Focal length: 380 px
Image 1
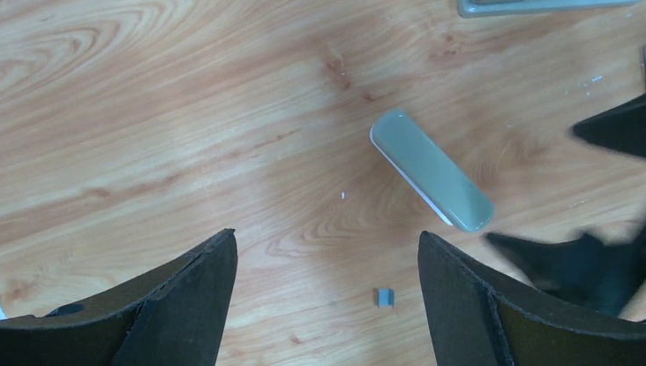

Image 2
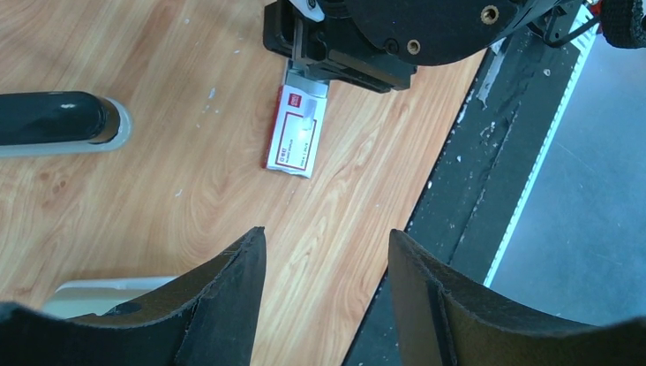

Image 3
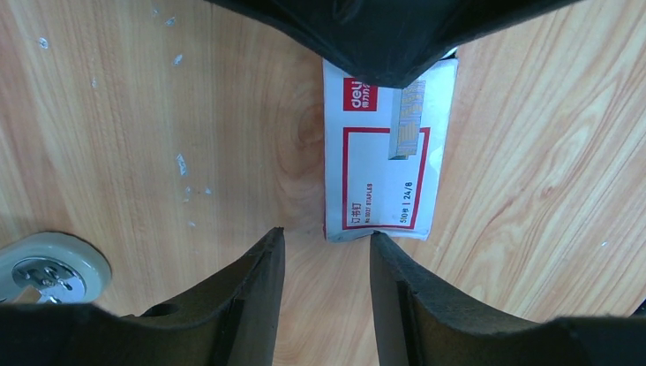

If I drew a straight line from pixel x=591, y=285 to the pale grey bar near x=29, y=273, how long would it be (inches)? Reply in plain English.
The actual distance between pixel x=591, y=285 and the pale grey bar near x=29, y=273 is close to 9.6 in.
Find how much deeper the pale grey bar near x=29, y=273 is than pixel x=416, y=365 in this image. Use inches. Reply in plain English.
The pale grey bar near x=29, y=273 sits deeper in the scene than pixel x=416, y=365, by 3.5 in.
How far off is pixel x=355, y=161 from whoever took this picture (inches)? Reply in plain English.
From the lens, pixel x=355, y=161 is about 4.9 in away.
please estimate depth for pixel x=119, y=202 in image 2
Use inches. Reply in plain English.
From the lens, pixel x=119, y=202 in image 2 is about 10.8 in away.
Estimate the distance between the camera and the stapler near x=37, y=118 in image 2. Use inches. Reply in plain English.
Looking through the camera, the stapler near x=37, y=118 in image 2 is about 8.0 in away.
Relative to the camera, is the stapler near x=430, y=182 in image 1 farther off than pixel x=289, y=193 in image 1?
no
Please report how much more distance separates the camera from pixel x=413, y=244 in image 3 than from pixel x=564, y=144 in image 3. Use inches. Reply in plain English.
The extra depth of pixel x=413, y=244 in image 3 over pixel x=564, y=144 in image 3 is 1.0 in.
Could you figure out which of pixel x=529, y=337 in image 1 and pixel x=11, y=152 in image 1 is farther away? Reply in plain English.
Out of pixel x=529, y=337 in image 1 and pixel x=11, y=152 in image 1, the one further from the camera is pixel x=11, y=152 in image 1.
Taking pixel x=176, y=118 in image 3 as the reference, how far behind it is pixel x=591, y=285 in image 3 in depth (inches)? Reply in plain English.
The depth of pixel x=591, y=285 in image 3 minus the depth of pixel x=176, y=118 in image 3 comes out to 1.6 in.
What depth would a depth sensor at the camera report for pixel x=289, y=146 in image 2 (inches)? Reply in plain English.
Pixel x=289, y=146 in image 2 has a depth from the camera of 12.0 in.
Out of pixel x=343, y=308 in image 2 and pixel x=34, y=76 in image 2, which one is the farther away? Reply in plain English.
Of pixel x=343, y=308 in image 2 and pixel x=34, y=76 in image 2, the one with the larger depth is pixel x=343, y=308 in image 2.
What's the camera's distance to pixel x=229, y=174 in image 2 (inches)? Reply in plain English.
The estimated depth of pixel x=229, y=174 in image 2 from the camera is 11.9 in.
